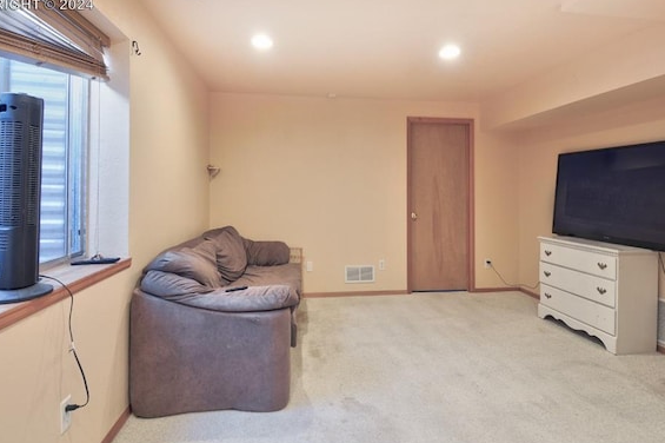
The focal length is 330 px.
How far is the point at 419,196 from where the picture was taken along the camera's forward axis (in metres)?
4.11

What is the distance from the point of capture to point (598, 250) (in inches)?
104

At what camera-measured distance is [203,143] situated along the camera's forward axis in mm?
3372

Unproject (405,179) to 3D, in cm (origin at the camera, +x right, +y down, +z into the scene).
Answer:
(90, -52, 402)

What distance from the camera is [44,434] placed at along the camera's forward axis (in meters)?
1.14

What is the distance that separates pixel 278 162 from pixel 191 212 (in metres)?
1.28

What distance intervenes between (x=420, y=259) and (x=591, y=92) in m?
2.33

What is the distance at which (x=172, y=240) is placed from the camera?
241 centimetres

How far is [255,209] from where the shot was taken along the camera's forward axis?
3.81 metres

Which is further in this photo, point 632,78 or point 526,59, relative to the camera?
point 526,59

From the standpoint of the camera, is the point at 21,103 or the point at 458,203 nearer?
the point at 21,103

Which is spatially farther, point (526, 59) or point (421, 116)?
point (421, 116)

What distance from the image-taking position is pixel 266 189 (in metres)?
3.83

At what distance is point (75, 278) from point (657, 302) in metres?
3.85

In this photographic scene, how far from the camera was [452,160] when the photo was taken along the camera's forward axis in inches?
164

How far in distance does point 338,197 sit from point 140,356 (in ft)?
8.82

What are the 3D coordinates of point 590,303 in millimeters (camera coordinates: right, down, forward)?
(2129, 675, 2734)

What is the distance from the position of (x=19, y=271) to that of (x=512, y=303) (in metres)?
4.13

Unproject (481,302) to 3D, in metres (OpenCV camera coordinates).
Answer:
(1.71, 0.92, 3.76)

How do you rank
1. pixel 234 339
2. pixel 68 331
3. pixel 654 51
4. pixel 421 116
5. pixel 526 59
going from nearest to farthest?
pixel 68 331
pixel 234 339
pixel 654 51
pixel 526 59
pixel 421 116

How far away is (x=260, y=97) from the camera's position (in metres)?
3.77

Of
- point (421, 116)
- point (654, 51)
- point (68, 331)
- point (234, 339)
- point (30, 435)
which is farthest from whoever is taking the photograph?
point (421, 116)

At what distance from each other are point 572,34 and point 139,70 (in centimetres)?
288
